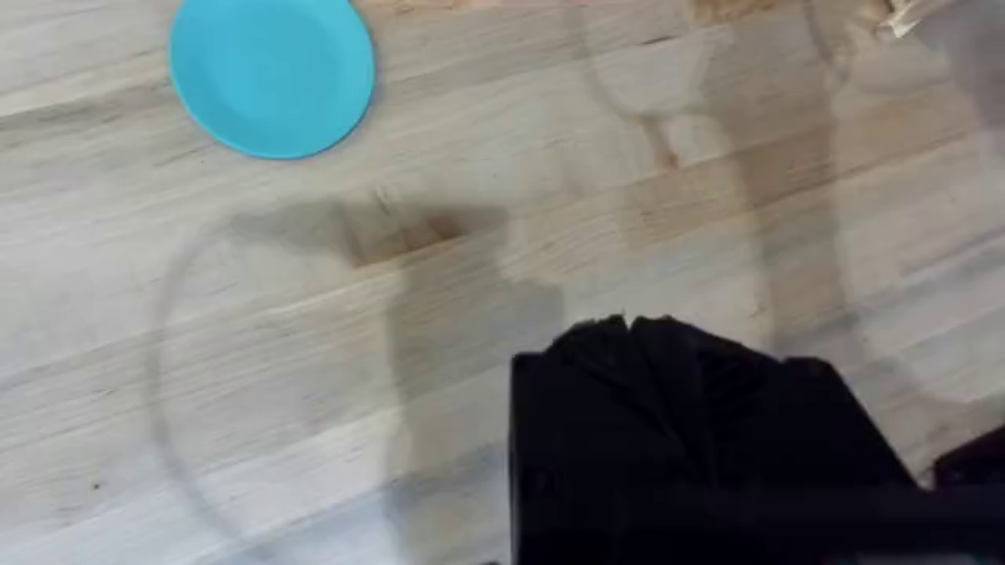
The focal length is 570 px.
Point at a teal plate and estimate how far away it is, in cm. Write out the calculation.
Position in the image: (270, 71)
Endpoints: (170, 80), (374, 80)
Size in pixels = 374 - 170 = 204 px
Physical size ≈ 11.5 cm
Depth = focal length · physical size / size in pixels = 570 · 11.5 / 204 = 32.1 cm
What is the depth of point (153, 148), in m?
0.333
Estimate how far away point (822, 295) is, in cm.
44.0
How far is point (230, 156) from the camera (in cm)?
34.2
